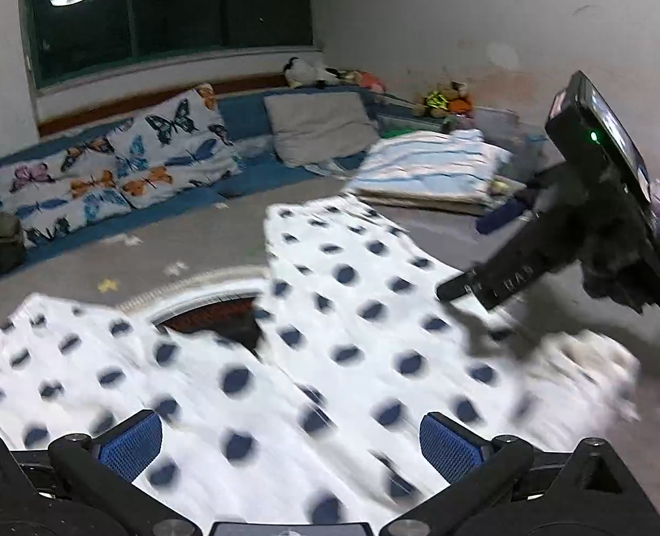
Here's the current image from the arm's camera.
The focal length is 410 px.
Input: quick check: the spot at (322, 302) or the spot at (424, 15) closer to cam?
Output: That would be the spot at (322, 302).
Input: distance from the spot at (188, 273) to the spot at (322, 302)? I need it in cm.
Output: It's about 14.6 cm.
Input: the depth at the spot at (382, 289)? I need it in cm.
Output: 33.8 cm from the camera.
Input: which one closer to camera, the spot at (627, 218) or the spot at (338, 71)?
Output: Looks like the spot at (627, 218).
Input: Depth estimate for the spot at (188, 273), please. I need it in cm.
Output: The spot at (188, 273) sits about 38.0 cm away.
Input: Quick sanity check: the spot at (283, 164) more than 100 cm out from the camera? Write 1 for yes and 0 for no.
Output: 1
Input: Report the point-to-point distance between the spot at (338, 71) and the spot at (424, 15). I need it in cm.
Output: Roughly 65.3 cm.
